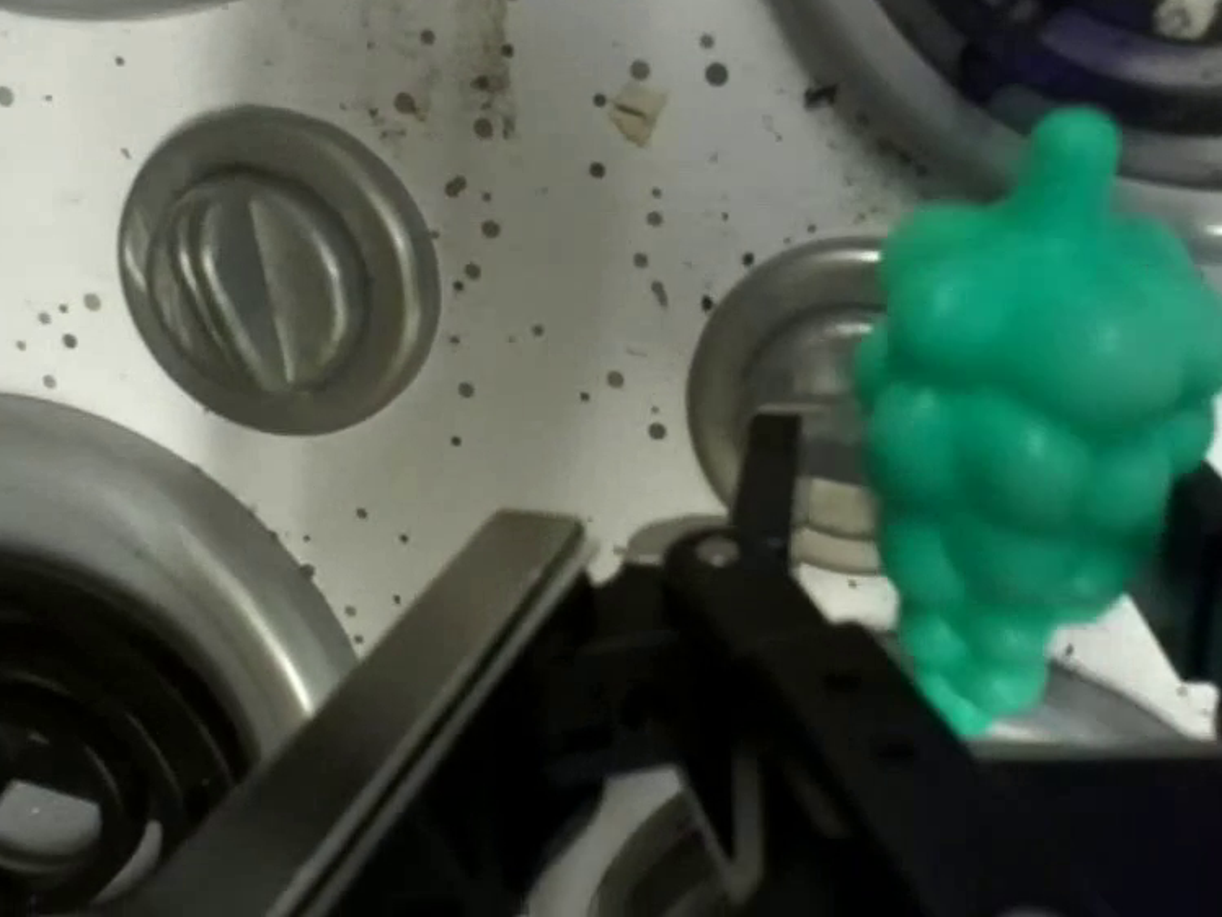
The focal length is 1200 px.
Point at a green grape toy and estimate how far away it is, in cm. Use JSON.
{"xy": [1051, 359], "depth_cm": 12.7}
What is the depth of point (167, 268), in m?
0.19
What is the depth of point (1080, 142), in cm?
12.9
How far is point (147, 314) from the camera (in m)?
0.20
